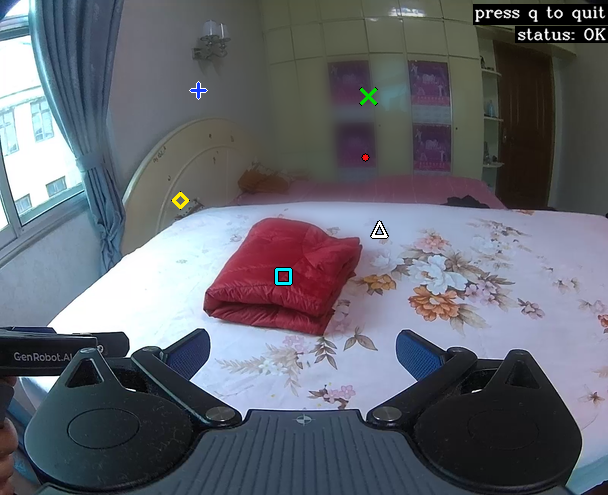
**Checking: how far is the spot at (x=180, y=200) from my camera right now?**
137.8 centimeters

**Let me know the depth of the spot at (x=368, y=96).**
225.0 centimeters

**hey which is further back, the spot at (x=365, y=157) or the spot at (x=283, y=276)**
The spot at (x=365, y=157)

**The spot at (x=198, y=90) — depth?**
144.4 centimeters

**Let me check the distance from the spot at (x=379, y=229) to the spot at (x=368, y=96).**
212.7 centimeters

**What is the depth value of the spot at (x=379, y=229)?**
74.2 centimeters

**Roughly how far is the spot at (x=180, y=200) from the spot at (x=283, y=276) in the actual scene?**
119.8 centimeters

